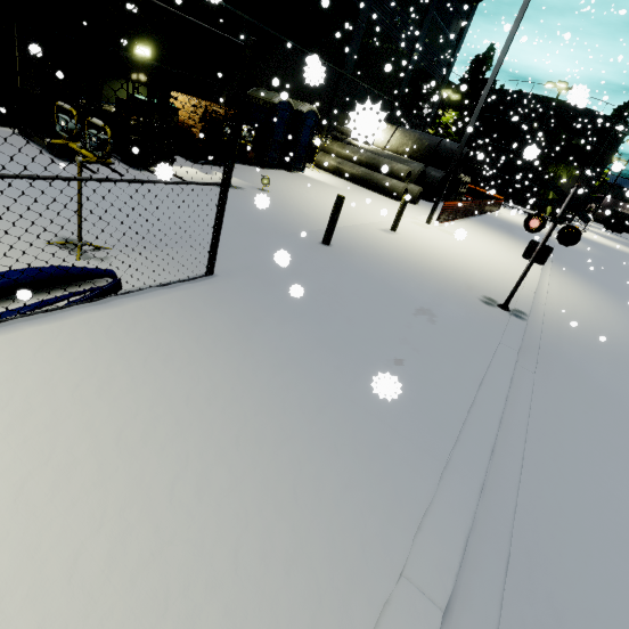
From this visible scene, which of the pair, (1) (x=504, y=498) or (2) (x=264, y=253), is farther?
(2) (x=264, y=253)

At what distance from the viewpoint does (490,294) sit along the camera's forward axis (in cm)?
902

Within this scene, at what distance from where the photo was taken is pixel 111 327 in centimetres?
389

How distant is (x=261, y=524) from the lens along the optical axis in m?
2.59

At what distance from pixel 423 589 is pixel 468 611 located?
0.51 meters

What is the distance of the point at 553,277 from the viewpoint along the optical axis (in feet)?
47.8

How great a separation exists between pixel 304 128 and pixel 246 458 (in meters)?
16.8

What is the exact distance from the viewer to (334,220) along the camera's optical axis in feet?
27.1

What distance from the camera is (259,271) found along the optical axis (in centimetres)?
617

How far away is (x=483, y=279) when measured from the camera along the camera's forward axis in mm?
10048

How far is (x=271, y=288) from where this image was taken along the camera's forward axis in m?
5.75

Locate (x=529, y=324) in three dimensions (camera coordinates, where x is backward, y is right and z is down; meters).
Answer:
(-8.52, 5.03, 0.21)

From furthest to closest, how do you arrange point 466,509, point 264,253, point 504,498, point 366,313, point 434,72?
point 434,72 → point 264,253 → point 366,313 → point 504,498 → point 466,509

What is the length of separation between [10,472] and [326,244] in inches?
278

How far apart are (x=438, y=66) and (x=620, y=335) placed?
28.1m

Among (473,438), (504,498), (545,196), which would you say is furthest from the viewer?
(545,196)

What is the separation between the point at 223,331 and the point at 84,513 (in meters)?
2.35

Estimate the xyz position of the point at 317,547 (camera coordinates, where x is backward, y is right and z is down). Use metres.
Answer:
(-2.58, 0.02, 1.61)

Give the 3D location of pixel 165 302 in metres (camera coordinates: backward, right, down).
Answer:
(-4.58, -1.86, -0.16)

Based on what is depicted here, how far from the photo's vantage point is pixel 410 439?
377 cm

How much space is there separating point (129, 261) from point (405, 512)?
15.3 ft

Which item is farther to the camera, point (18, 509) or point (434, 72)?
point (434, 72)

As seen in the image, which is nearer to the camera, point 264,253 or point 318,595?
point 318,595
